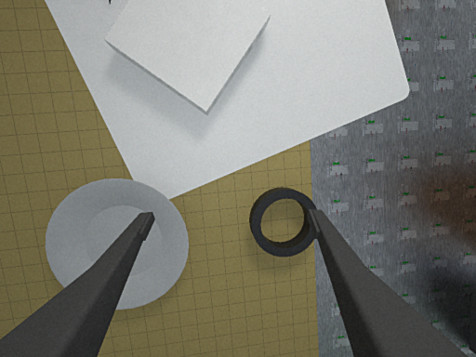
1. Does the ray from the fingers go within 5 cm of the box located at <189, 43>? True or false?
false
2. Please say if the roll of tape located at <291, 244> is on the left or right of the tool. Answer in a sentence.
That's right.
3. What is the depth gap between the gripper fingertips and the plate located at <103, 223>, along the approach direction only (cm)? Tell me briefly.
11.3 cm from the fingertips.
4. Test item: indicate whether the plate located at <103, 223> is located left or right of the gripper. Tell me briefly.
Left, no doubt.
